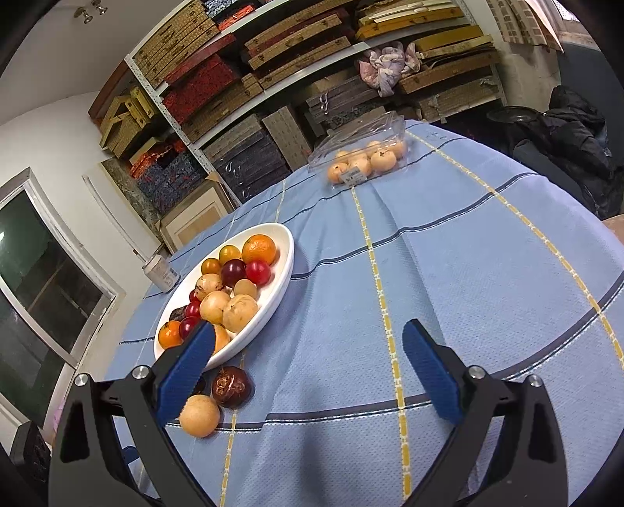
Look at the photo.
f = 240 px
- Camera-wise, the plate or the dark fruit near (233, 272), which is closer?
- The plate.
- How far into the scene is the orange-yellow fruit near (258, 247), counting from the camera? A rough figure will do.
- Approximately 12 inches.
- Tell me if the red tomato near (258, 272) is wider than 2.5 inches.
- No.
